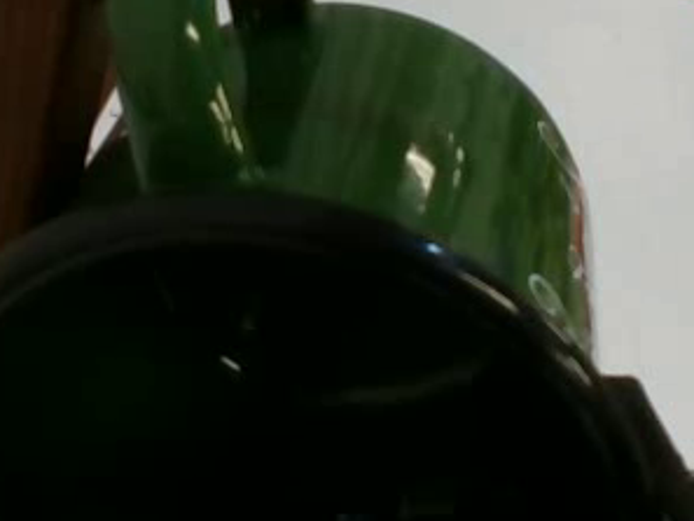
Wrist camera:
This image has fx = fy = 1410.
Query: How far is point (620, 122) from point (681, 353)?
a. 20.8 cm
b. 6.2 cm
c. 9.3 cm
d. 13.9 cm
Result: d
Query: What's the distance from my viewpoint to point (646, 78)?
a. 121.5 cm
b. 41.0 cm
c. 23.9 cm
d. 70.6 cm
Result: d
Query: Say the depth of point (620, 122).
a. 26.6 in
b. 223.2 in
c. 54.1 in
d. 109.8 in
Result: a
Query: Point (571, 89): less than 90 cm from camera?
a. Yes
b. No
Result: a
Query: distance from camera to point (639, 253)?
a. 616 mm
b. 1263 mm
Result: a
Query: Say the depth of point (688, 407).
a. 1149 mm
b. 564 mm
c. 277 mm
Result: b
